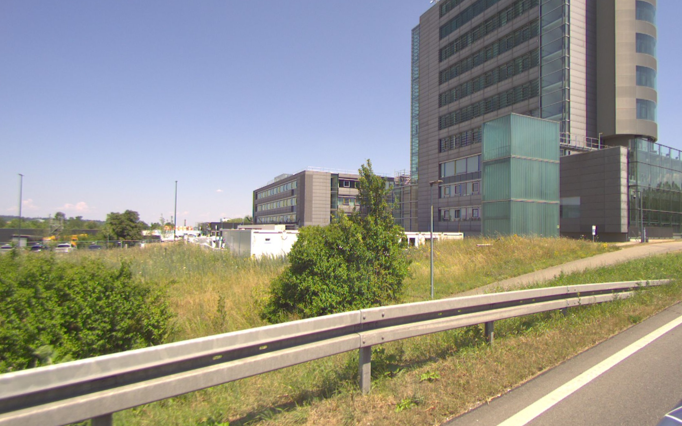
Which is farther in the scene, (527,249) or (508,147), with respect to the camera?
(508,147)

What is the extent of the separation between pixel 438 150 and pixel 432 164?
2.51 metres

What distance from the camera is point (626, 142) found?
44084 millimetres

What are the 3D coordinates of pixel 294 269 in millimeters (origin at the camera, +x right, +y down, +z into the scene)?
(-1743, 2030, 15245)

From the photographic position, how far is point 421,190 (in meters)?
67.3

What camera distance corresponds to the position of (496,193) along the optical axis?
33537mm

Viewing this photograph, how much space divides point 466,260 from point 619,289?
18173 millimetres

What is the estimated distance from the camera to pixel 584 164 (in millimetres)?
39994

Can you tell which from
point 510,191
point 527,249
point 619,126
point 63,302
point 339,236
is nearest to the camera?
point 63,302

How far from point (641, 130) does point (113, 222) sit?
8202 cm

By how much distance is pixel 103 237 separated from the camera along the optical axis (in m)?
75.2

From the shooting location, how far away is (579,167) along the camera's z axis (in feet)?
132

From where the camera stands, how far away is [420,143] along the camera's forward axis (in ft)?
224

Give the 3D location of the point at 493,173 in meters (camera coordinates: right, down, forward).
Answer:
(13.02, -3.24, 34.03)

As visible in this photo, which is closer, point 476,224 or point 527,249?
point 527,249

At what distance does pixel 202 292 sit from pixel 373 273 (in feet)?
26.7

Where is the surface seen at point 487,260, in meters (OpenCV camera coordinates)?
(9.70, 3.05, 26.44)

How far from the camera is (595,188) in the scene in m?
38.9

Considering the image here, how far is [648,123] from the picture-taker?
42364 mm

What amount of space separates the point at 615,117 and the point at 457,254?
3008cm

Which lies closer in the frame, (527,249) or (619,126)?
(527,249)

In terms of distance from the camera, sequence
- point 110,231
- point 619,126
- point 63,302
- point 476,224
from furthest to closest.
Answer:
point 110,231 > point 476,224 > point 619,126 > point 63,302

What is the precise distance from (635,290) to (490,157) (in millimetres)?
28838
